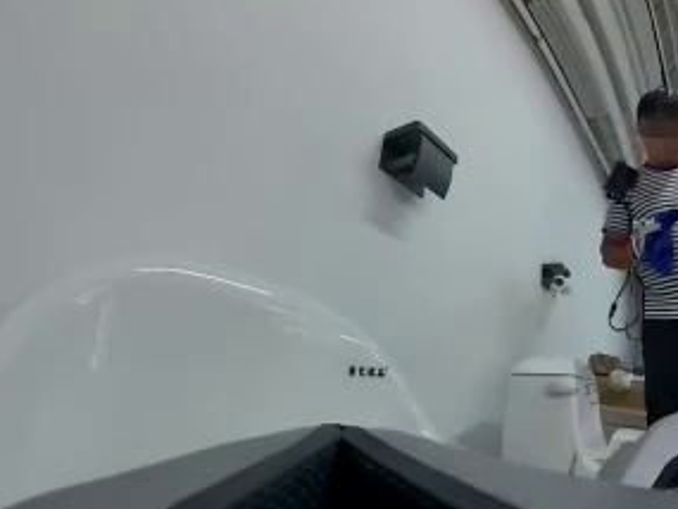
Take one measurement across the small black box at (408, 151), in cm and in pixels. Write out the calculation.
Actual size ≈ 19.8 cm
Endpoints: (384, 134), (451, 182)
Apparent size = √((451 - 384)² + (182 - 134)²) = 82 px
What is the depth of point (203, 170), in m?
0.547
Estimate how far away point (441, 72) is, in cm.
106.8
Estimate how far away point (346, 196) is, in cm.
73.8
